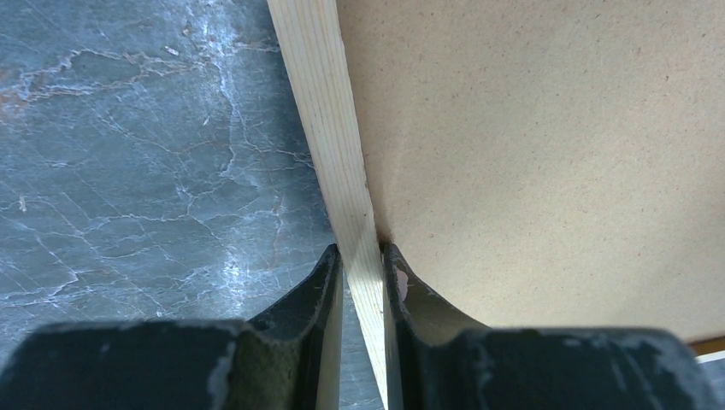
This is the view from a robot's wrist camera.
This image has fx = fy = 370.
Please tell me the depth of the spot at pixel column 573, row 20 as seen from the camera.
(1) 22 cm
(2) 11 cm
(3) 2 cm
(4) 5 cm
(2)

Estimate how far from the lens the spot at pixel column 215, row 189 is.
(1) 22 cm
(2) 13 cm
(2)

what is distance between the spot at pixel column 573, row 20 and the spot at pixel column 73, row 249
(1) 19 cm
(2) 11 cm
(1)

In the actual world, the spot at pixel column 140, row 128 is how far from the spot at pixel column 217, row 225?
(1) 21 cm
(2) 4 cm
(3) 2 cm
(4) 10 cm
(2)

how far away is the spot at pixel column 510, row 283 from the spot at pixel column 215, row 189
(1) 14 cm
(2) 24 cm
(1)

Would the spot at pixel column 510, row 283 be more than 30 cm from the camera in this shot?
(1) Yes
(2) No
(2)

